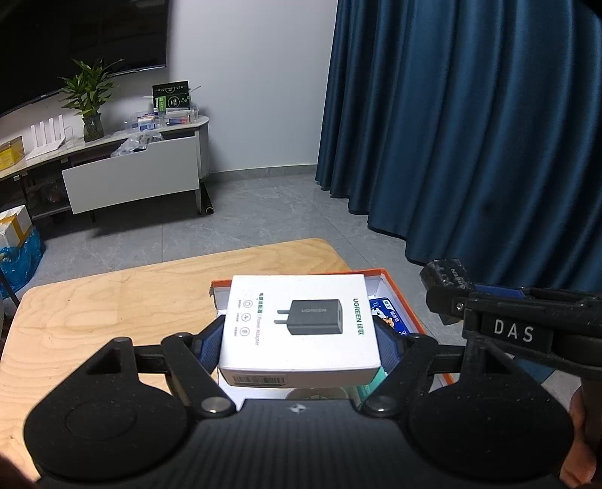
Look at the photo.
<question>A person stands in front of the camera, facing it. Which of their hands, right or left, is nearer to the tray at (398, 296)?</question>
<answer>left</answer>
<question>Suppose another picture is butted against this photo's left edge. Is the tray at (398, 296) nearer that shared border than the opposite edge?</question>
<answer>no</answer>
